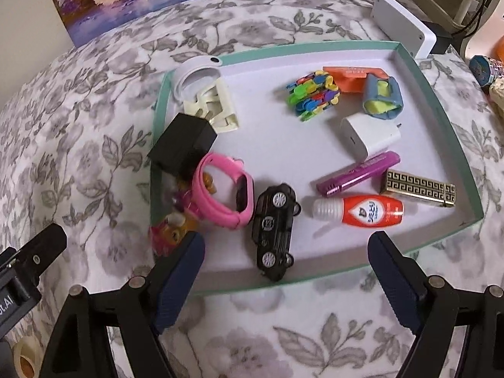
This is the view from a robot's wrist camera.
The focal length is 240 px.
> Turn the photo upside down with a half-turn. Is the black toy car then to the right or left of the purple tube?
right
> If the white charger were dragged vertically to the bottom of the photo, would the bottom-left quarter contain it?
no
> Would a hand coming straight in from the left edge of the frame pass the purple tube's horizontal position before reaching the pink watch's?
no
> If a line-scan sensor read this frame column by column starting from the left edge, which would it capture first, the black toy car or the red-and-white bottle at (358, 211)?
the black toy car
> A pointer held at the red-and-white bottle at (358, 211) should indicate the pink watch. Which way in the image does it aim horizontally, left or right?
left
> If someone looks at this photo as it is, which side, left or right, should they search for the white charger?
right
